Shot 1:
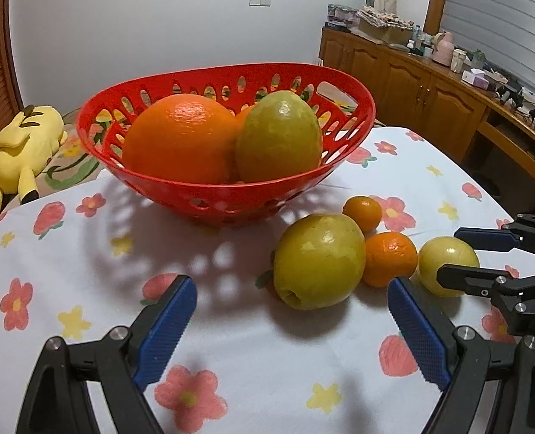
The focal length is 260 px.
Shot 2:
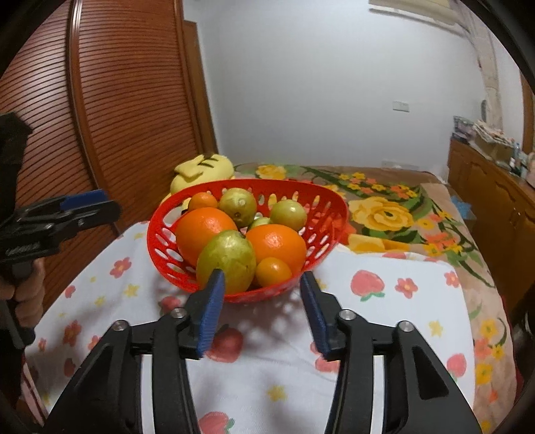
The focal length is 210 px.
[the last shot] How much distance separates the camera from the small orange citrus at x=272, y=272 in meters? 0.186
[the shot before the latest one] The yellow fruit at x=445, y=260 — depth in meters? 0.154
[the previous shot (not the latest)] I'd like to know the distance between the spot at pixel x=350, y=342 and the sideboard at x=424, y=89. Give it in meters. 1.525
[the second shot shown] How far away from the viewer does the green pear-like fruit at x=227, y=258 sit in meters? 0.168
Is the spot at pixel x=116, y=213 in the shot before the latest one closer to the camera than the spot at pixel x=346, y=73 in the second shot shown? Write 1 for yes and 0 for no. 1
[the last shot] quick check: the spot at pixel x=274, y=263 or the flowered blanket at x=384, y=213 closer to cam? spot at pixel x=274, y=263
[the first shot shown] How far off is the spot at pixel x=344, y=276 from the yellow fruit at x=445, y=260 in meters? 0.084
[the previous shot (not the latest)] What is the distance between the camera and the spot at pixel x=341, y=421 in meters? 0.119
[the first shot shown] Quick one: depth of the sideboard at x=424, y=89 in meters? 1.160
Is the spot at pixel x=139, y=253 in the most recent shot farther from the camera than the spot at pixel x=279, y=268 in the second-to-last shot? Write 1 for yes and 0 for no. 1
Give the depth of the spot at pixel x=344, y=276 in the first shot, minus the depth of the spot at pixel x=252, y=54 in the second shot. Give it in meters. -1.358
